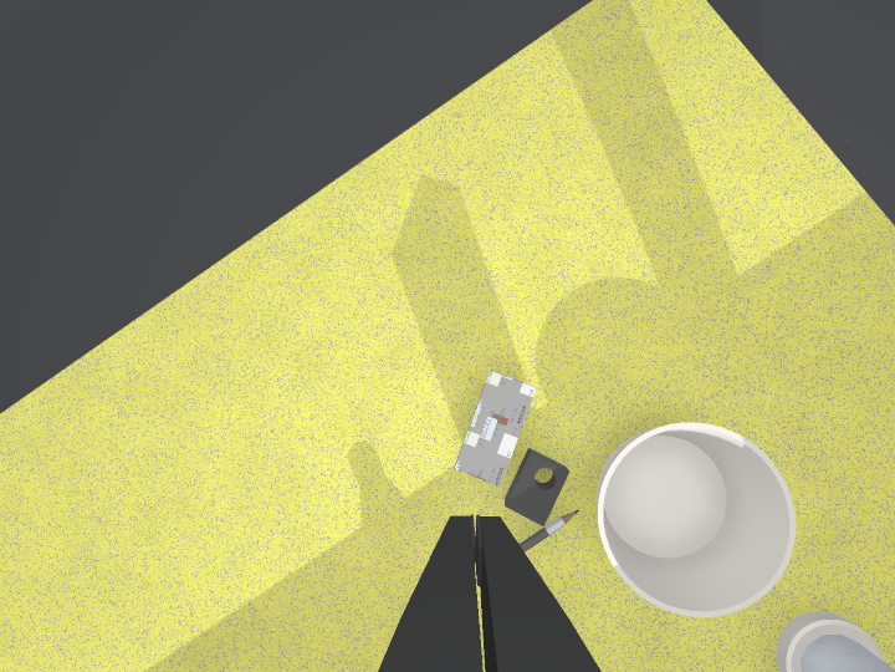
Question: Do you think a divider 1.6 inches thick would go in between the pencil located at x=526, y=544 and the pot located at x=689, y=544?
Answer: no

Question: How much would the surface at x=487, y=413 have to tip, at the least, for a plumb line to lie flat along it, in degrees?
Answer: ~90 deg

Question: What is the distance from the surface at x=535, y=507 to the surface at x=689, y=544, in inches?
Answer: ~6.5 inches

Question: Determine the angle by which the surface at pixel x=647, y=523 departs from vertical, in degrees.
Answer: ~90 deg

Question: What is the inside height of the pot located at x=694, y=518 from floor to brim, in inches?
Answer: ~3.3 inches

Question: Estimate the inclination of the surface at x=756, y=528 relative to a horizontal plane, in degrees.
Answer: ~79 deg

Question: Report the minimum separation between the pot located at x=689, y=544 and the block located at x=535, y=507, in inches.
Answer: ~1.2 inches

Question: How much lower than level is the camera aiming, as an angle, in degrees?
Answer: ~82 deg

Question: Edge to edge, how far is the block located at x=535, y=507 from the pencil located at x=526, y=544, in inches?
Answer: ~0.3 inches

